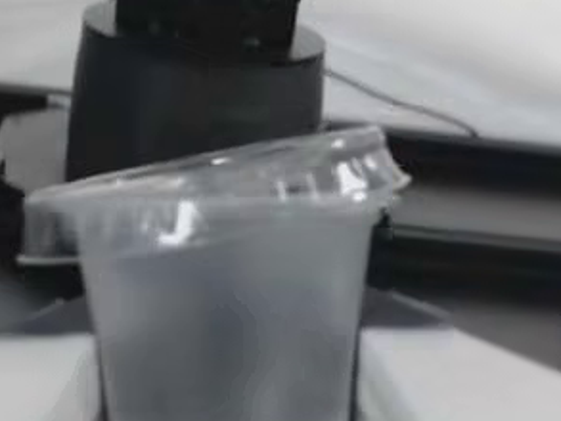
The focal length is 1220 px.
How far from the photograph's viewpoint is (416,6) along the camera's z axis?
870 millimetres

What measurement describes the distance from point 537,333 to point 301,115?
144 mm

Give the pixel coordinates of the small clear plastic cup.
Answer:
(226, 354)

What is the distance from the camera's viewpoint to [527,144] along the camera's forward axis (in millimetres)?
761

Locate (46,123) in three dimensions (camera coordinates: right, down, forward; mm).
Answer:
(-123, -46, 643)

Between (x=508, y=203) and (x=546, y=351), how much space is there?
183 mm

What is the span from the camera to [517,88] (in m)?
0.875

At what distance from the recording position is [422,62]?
883 mm

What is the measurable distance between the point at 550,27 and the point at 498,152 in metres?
0.152

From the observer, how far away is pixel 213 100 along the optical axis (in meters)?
0.537

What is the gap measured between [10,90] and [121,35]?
191 millimetres

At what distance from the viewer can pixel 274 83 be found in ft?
1.792

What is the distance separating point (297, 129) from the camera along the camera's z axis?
22.11 inches

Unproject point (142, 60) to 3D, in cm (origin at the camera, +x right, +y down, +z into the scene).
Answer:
(-6.0, -6.6, 53.7)

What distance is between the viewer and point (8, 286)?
0.518 meters
